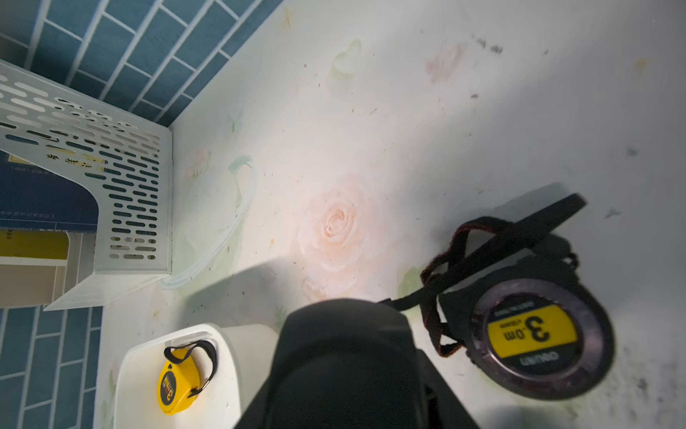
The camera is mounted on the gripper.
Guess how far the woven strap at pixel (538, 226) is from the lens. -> 5.2 in.
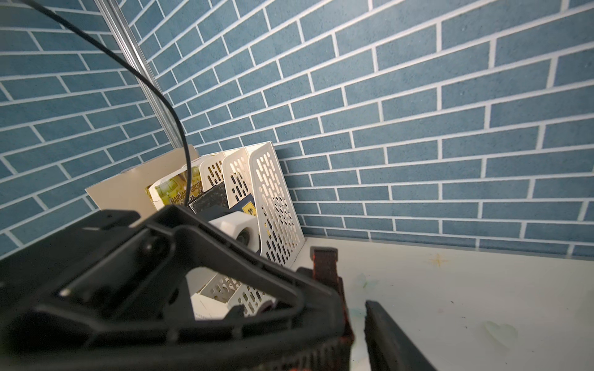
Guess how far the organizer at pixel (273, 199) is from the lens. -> 18.3 in.
